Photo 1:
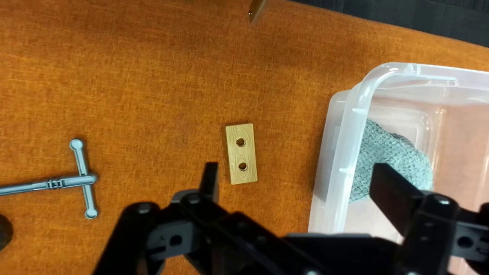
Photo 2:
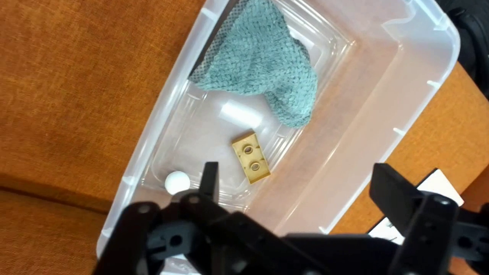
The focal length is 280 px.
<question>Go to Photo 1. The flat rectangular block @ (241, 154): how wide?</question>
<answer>roughly 4.1cm</answer>
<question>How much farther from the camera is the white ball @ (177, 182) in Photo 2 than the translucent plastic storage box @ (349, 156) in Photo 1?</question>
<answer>11.9cm</answer>
